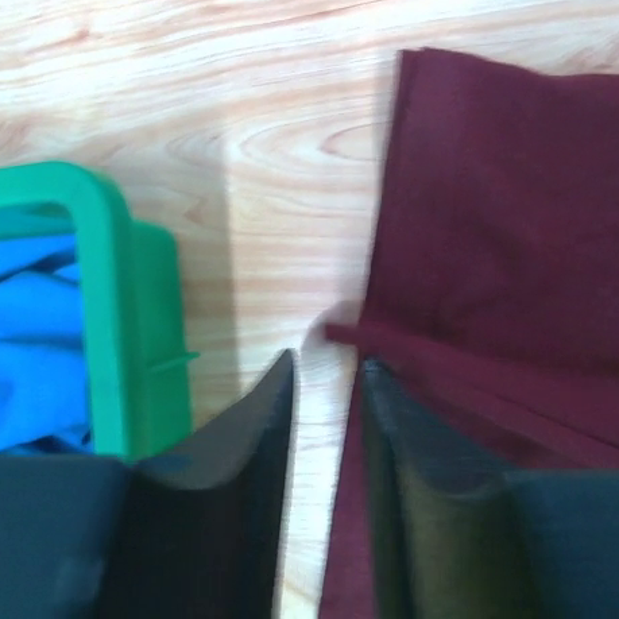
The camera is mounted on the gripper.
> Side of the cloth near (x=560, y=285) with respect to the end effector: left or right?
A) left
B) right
B)
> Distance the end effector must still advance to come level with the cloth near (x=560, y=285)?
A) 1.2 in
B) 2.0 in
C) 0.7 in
A)
